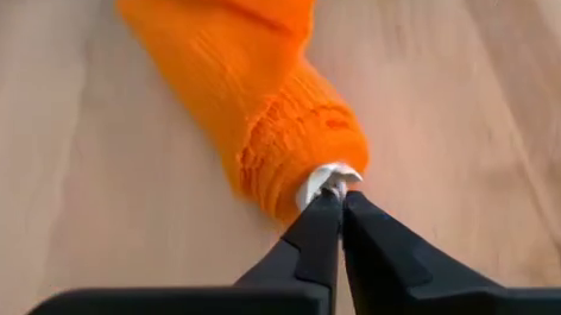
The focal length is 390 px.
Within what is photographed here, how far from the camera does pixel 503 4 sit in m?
0.158

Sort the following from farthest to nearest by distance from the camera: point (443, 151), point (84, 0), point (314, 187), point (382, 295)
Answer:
point (84, 0) > point (443, 151) > point (314, 187) > point (382, 295)

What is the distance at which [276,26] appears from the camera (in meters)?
0.131

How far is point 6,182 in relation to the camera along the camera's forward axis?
0.543ft

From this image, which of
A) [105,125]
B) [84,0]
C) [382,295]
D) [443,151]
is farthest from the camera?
[84,0]

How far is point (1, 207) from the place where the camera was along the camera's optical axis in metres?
0.161

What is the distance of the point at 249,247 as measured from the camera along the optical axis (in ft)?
0.442

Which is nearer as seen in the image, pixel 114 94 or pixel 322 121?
pixel 322 121

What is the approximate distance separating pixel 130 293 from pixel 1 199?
6.28 inches

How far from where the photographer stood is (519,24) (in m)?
0.152

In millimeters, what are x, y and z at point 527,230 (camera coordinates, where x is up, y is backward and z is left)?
(-23, -119, -79)

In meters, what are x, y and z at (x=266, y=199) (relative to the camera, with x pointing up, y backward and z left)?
(-0.013, -0.125, 0.004)

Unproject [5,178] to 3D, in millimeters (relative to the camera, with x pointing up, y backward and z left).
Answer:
(-9, -166, 114)

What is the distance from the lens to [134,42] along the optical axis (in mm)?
187

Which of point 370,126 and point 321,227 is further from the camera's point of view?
point 370,126

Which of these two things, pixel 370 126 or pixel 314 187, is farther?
pixel 370 126

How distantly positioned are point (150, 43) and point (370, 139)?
9.1 centimetres

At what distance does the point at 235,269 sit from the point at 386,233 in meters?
0.070

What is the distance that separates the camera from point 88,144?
0.544 ft

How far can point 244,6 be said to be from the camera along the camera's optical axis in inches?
5.14

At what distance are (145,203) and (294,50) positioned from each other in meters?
0.080

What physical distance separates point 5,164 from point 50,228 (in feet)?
0.136

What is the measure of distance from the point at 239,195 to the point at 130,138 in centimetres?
5.8
